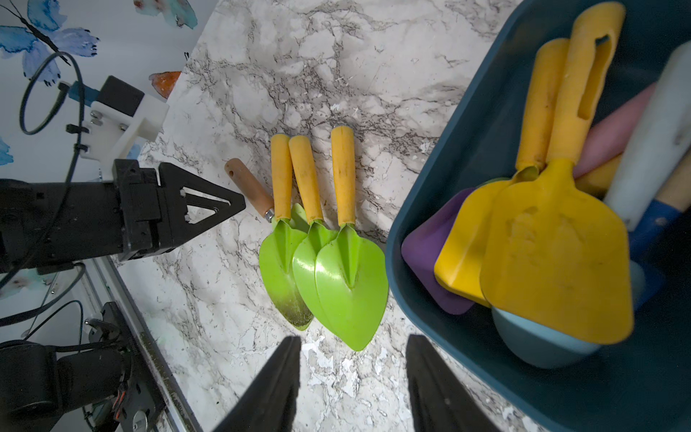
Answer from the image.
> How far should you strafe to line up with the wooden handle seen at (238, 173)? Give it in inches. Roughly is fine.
left by 5 in
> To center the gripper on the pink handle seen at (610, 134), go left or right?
right
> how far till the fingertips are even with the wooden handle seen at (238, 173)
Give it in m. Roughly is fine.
approximately 0.21 m
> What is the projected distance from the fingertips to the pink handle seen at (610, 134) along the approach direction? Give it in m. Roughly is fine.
approximately 0.10 m
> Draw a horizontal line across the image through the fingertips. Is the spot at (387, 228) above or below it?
above
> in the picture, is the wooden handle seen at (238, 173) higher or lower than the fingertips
higher
